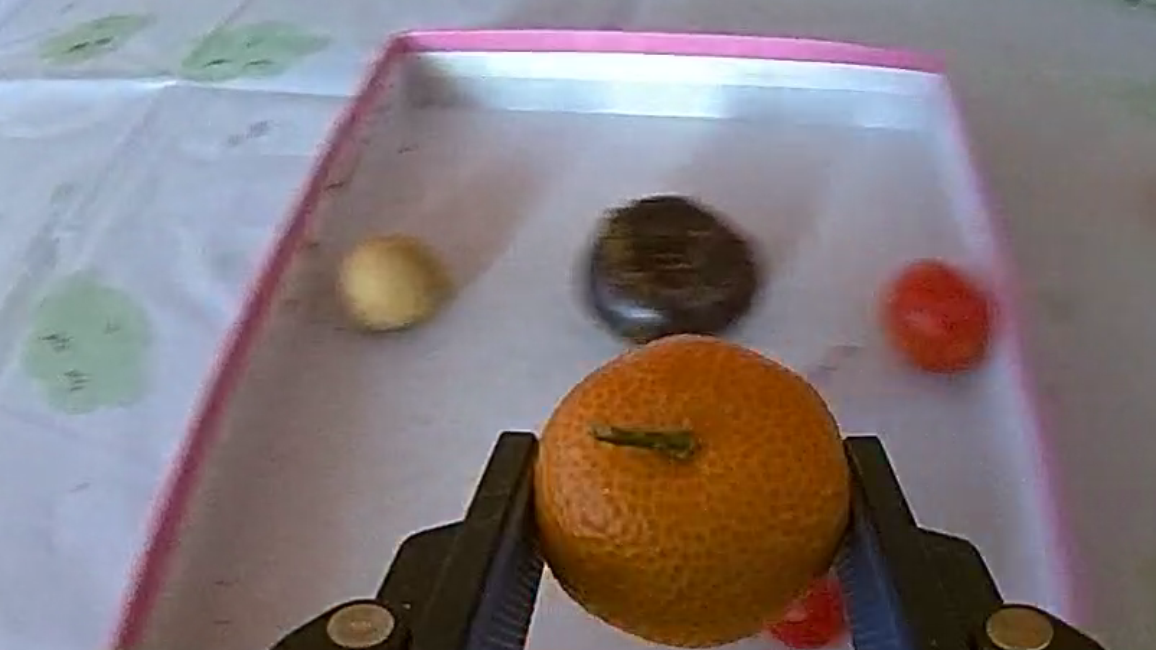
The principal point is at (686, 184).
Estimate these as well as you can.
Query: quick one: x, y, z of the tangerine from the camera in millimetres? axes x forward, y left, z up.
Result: 94, -1, -29
